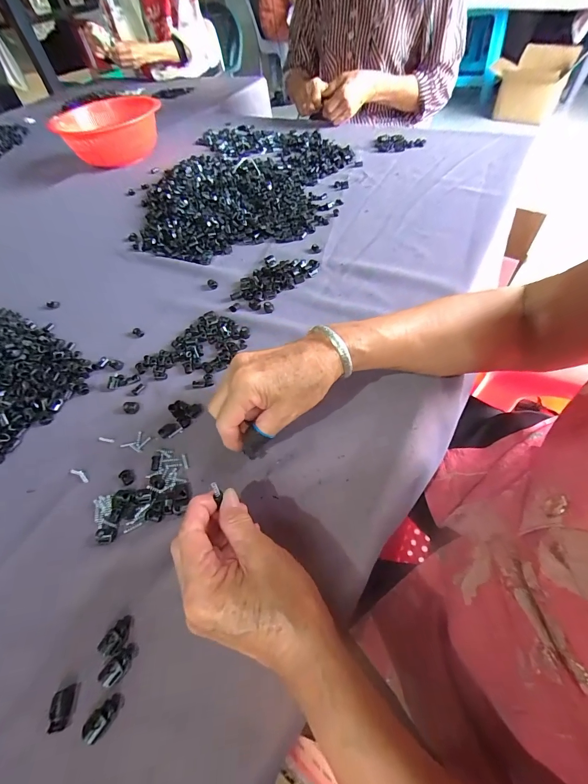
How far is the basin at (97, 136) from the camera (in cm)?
79.1
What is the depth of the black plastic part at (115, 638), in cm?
24.4
